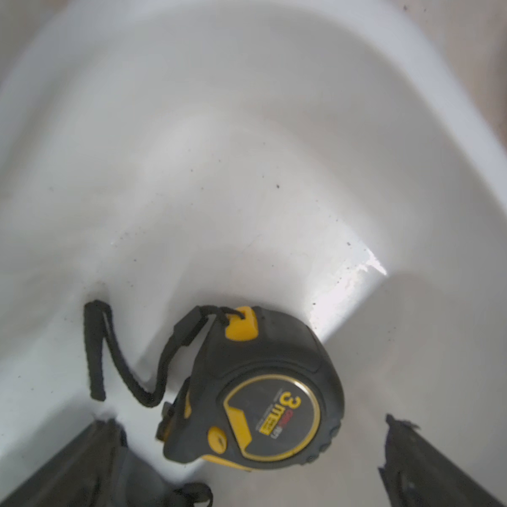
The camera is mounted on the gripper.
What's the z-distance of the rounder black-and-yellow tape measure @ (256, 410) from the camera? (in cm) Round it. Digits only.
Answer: 10
